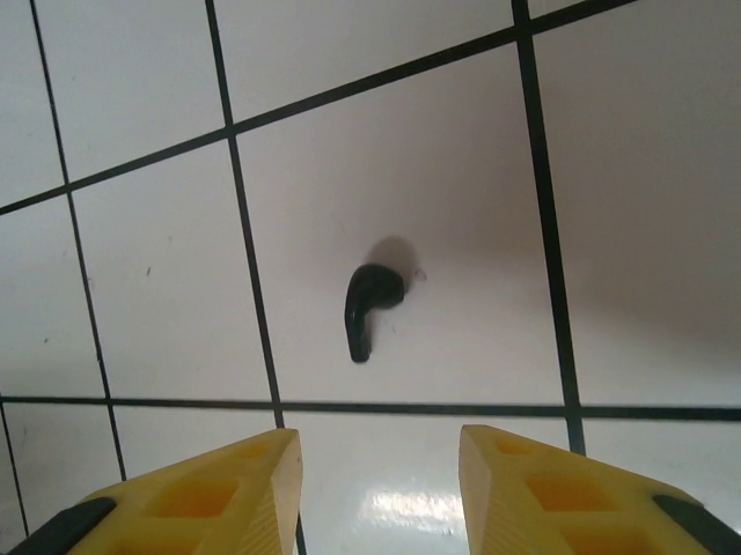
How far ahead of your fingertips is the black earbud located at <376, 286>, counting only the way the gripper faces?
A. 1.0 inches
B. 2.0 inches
B.
